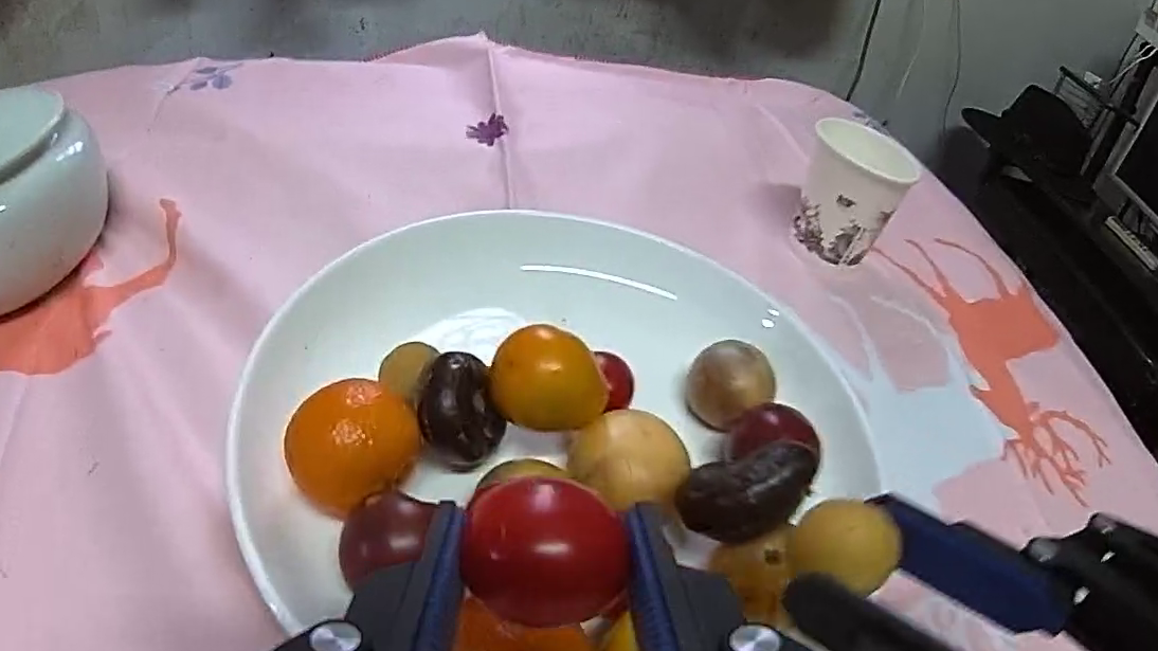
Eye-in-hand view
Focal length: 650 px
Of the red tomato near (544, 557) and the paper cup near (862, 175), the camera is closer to the red tomato.
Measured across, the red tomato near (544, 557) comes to 2.9 centimeters.
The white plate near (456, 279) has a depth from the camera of 29.9 centimeters.
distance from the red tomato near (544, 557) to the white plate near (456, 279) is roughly 20.9 centimeters
